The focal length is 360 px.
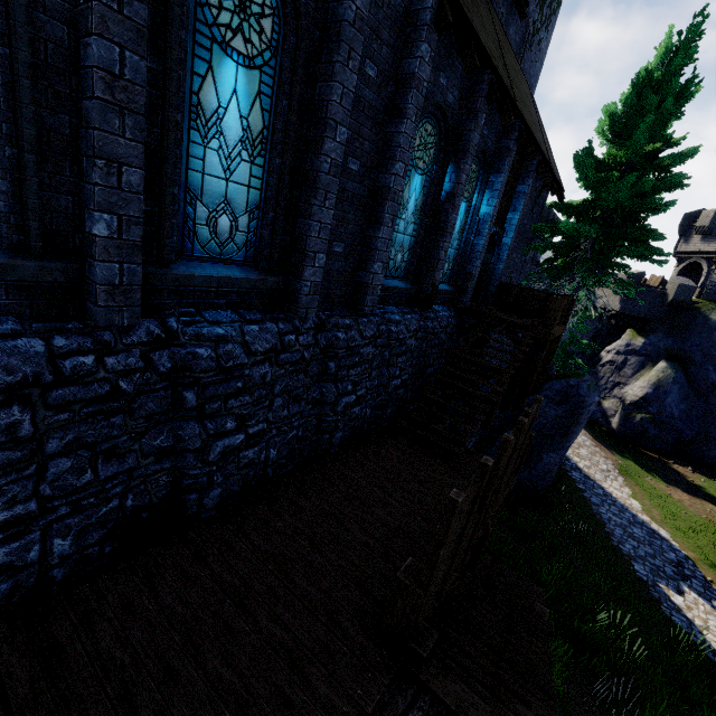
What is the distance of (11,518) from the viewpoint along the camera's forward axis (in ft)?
11.8

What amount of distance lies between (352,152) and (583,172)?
1266 cm

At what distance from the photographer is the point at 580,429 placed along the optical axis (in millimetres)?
15797

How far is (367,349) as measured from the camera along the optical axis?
8.02 metres

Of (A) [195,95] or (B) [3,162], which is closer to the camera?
(B) [3,162]

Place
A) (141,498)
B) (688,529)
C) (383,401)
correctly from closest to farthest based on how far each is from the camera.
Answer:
1. (141,498)
2. (383,401)
3. (688,529)

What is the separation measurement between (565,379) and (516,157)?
8554 mm

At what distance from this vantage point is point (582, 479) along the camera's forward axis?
1923cm

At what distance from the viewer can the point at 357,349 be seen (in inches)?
303

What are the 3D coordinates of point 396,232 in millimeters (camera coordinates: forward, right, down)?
(8625, 930, -3032)

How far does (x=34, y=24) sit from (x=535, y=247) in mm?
16425

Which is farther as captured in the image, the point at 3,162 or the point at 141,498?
the point at 141,498

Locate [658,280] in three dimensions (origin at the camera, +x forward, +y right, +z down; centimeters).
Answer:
(3216, 2698, -698)

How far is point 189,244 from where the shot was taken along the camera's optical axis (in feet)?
15.9

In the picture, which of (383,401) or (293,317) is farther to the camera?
(383,401)

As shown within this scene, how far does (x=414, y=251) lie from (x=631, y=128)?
1125 cm

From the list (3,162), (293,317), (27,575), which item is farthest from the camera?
(293,317)

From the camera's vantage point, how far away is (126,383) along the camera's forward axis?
421 centimetres

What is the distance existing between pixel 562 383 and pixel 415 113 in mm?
11609

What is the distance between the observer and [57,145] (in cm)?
347

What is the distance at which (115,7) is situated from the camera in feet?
10.3

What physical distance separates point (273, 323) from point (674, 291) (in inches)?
1315

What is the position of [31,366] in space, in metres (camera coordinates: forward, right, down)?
(3.44, -3.13, 0.08)
